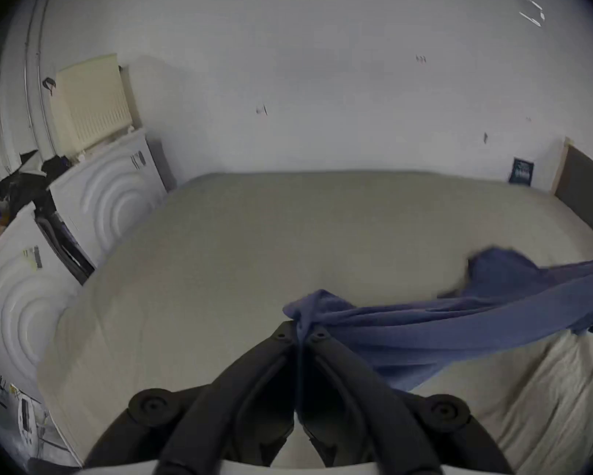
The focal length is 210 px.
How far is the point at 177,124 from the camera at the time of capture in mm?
839

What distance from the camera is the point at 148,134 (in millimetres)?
892

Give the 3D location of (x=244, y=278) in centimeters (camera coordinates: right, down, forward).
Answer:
(-10.6, 8.4, 40.9)

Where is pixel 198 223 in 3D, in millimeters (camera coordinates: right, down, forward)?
(-303, -42, 600)

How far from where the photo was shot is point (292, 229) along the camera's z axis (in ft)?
1.710

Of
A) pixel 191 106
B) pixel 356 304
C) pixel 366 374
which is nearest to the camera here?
pixel 366 374

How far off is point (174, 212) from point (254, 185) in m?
0.319

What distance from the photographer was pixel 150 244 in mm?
546

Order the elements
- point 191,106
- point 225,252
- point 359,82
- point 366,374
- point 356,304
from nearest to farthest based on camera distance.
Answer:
1. point 366,374
2. point 356,304
3. point 225,252
4. point 359,82
5. point 191,106

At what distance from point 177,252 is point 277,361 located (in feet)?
1.731

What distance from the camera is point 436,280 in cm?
33.7

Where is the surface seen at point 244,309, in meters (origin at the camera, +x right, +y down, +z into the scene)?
(-0.094, 0.129, 0.353)

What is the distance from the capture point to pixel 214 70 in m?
0.651

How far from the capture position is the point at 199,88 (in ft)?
2.336

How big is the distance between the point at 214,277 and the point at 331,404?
1.324 feet

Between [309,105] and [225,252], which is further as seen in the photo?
[309,105]

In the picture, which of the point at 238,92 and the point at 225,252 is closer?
the point at 225,252

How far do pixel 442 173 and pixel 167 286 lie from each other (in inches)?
40.78

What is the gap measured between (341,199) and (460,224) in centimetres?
36.0

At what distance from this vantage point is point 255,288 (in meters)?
0.387

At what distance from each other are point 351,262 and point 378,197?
0.293 m

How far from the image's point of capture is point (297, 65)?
608mm

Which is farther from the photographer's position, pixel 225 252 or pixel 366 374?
pixel 225 252
